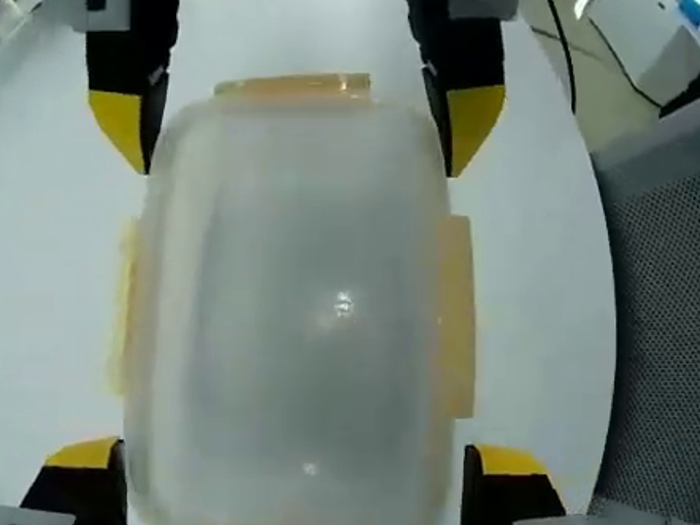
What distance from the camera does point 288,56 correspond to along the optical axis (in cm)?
21.2

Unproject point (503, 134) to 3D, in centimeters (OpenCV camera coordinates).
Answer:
(10.8, -8.8, 20.2)

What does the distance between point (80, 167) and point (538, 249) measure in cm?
32.2

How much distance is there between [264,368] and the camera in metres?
0.117

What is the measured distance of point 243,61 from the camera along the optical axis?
0.211 metres

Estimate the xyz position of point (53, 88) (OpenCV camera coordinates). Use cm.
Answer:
(-30.0, -20.0, 21.4)

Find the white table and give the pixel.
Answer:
[2,311]

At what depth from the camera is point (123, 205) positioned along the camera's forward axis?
0.179 m

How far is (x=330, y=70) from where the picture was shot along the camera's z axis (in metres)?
0.208

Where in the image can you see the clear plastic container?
[296, 327]

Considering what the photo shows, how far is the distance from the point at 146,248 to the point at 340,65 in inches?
7.04

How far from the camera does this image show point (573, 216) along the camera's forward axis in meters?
0.190

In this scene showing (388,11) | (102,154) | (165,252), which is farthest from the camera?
(388,11)

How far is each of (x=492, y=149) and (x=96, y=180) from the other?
10.68 inches

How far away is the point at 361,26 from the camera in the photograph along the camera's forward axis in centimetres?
22.4

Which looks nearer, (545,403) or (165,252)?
(165,252)

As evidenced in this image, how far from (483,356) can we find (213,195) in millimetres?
154

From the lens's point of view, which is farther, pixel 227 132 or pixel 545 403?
pixel 545 403

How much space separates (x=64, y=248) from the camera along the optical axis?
17.1 cm
